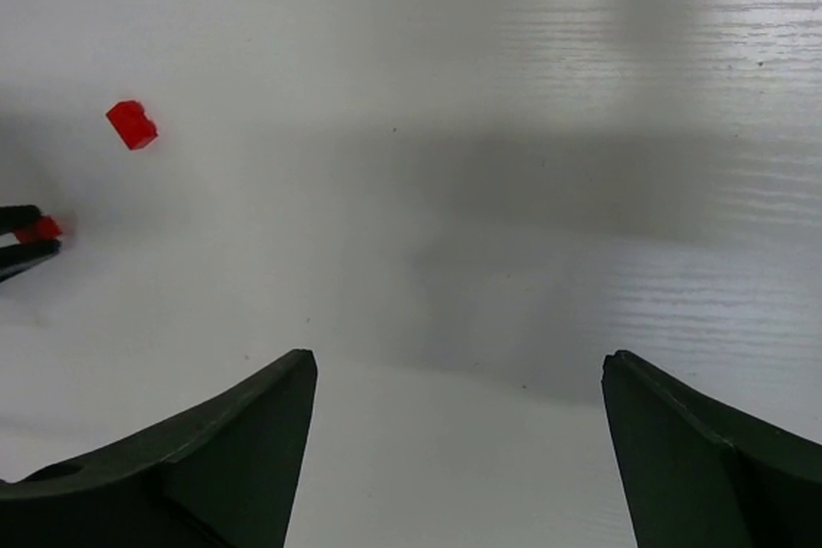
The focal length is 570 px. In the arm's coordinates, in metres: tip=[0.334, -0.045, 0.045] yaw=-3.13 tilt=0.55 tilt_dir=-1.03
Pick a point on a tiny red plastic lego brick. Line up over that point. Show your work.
Tiny red plastic lego brick: pixel (45, 228)
Where the gripper would land: (510, 278)
Offset right in the image ≈ -0.199 m
Offset up in the image ≈ 0.006 m
Image right, in the arm's axes = (cos(yaw), sin(yaw)) = (cos(-3.13), sin(-3.13)) = (-1.000, -0.012)
Image up, in the arm's axes = (-sin(yaw), cos(yaw)) = (0.012, -1.000)
Move = offset right × image right + offset up × image up = -0.199 × (-1.000, -0.012) + 0.006 × (0.012, -1.000) = (0.199, -0.004) m
Goal = tip + move = (0.334, -0.045) + (0.199, -0.004) = (0.533, -0.049) m
Distance to move = √(0.199² + (-0.004)²) = 0.199 m
Lined up to begin with (within 0.02 m)? 0.199 ≥ 0.02, so no
